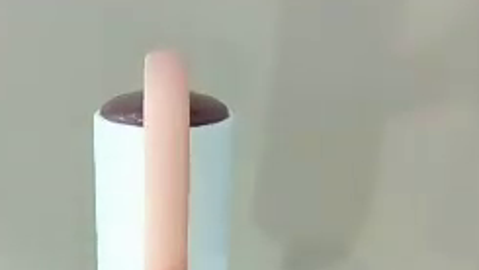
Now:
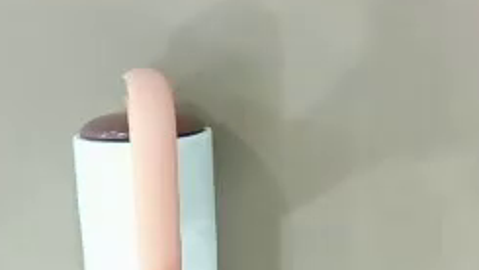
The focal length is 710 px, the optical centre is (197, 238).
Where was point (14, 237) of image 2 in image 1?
out of view
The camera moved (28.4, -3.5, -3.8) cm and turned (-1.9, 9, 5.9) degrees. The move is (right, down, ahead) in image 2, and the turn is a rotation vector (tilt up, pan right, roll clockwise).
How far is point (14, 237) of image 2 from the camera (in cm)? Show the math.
In image 1: out of view, so can't triangulate
Depth by eye ≈ 28.5 cm
